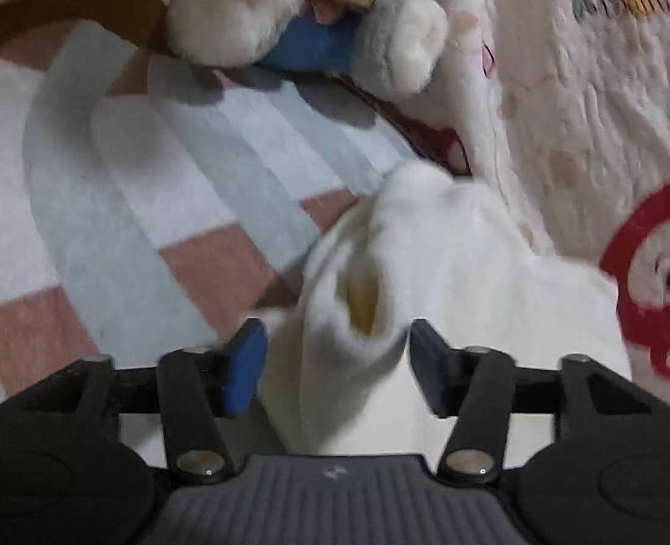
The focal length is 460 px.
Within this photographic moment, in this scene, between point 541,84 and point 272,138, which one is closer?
point 272,138

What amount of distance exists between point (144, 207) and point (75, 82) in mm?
90

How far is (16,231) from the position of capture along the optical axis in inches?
7.90

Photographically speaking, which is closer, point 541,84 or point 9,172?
point 9,172

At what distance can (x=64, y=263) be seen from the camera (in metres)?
0.213

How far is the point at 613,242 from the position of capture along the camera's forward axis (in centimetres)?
46.6

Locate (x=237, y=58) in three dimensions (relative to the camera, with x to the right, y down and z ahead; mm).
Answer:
(-73, -159, 314)

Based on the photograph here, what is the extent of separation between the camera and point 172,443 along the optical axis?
0.069m

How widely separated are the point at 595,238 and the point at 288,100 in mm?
379

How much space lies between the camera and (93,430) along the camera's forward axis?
6.6cm

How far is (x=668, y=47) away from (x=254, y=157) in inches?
18.23

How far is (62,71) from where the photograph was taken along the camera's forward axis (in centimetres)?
21.3

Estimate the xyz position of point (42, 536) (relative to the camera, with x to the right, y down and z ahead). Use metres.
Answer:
(-0.037, 0.036, 0.044)

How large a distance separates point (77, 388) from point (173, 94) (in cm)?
32.1

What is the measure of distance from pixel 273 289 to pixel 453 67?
1.133 feet

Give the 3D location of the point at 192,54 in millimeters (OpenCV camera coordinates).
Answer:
(-106, -159, 303)

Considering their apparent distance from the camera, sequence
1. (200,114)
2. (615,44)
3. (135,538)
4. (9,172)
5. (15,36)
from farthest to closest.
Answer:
(615,44) > (200,114) > (9,172) > (15,36) > (135,538)

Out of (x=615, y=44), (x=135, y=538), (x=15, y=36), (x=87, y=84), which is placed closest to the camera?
(x=135, y=538)

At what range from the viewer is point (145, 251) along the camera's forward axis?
0.817 ft

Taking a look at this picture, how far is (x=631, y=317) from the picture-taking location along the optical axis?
0.473 m

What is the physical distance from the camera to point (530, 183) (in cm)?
50.9

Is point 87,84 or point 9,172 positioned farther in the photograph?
point 87,84

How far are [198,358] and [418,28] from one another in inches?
16.02
